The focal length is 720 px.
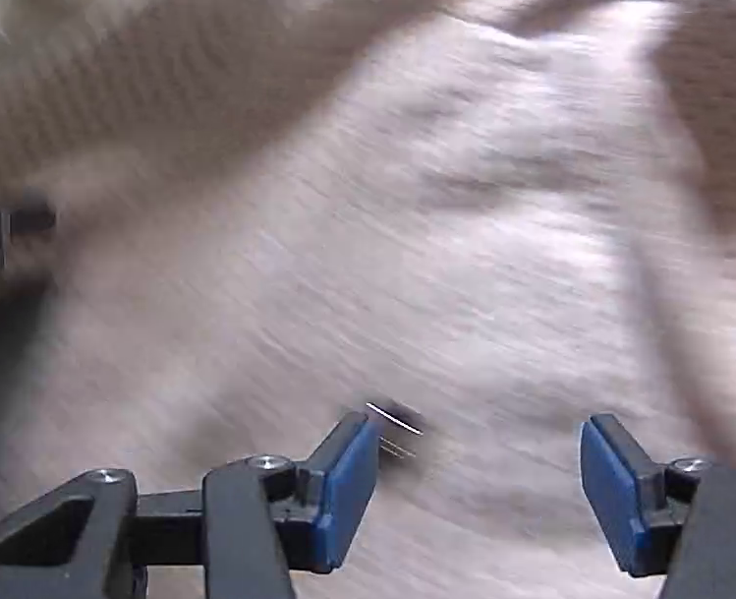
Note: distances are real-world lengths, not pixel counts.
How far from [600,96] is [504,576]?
23.7 cm

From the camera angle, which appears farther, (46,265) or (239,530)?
(46,265)

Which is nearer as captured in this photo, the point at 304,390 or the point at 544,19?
the point at 304,390

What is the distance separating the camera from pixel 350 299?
319 millimetres

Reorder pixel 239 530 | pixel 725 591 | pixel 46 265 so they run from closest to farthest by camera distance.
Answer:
pixel 725 591 < pixel 239 530 < pixel 46 265

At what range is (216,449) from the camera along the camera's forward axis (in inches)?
11.46

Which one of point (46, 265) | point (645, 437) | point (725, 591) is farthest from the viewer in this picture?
point (46, 265)

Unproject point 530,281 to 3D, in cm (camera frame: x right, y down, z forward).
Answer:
(6.8, -0.7, 30.4)

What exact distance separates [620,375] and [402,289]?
0.100 metres

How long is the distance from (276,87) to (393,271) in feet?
0.442

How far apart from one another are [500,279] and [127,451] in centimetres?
17.8

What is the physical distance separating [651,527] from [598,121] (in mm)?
289

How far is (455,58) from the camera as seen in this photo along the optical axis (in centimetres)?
38.1

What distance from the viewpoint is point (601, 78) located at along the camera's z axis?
1.162 feet

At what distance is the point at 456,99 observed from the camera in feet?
1.202

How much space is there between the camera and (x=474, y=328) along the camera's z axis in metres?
0.299

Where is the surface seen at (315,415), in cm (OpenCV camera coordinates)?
(-2.1, 4.6, 29.2)

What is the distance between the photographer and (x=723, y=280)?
11.16 inches

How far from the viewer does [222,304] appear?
0.331m

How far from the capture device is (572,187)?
0.325 metres

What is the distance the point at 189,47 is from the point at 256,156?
0.081 m

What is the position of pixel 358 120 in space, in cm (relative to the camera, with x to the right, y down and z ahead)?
(-0.6, -9.2, 37.2)

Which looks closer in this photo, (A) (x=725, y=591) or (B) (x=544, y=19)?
(A) (x=725, y=591)
